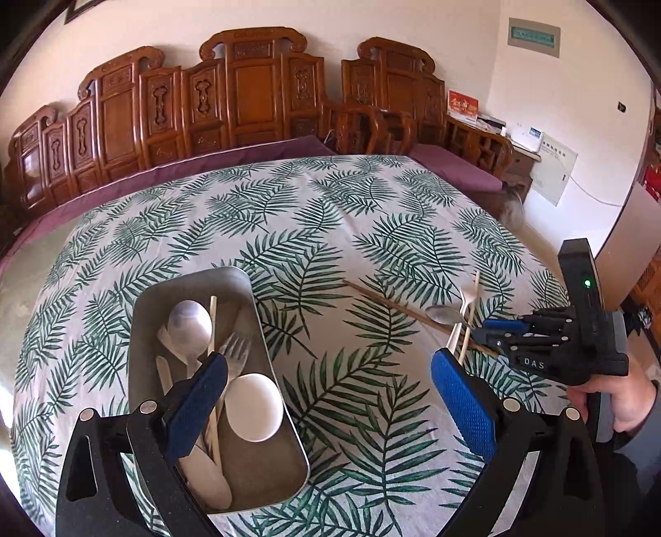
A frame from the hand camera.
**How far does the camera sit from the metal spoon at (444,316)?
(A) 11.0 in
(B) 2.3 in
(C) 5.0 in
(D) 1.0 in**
A

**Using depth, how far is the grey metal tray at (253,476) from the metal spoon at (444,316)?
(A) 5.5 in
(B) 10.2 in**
B

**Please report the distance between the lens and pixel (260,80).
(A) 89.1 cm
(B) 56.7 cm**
A

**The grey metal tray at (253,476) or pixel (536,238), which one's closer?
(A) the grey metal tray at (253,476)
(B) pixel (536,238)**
A

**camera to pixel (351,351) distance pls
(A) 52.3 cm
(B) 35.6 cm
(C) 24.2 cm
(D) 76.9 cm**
C

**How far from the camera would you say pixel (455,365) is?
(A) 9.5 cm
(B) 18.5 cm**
A

